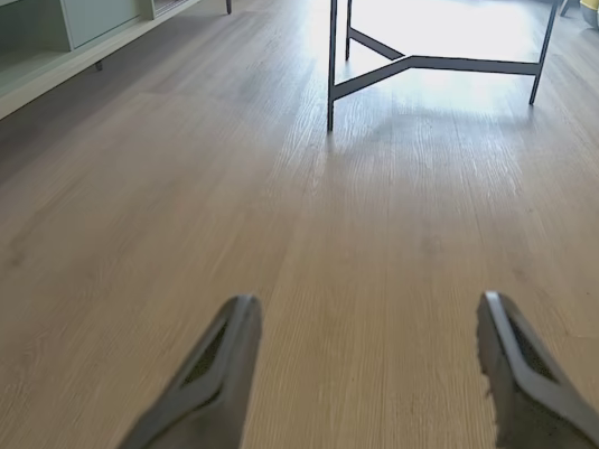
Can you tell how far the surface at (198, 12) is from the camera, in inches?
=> about 100 inches
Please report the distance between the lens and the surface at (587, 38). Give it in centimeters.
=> about 234 centimeters
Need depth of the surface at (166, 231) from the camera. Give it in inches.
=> about 43 inches
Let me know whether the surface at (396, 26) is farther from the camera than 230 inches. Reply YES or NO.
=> NO
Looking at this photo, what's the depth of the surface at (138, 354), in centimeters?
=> about 81 centimeters
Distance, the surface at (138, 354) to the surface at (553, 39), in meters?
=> about 2.23 meters
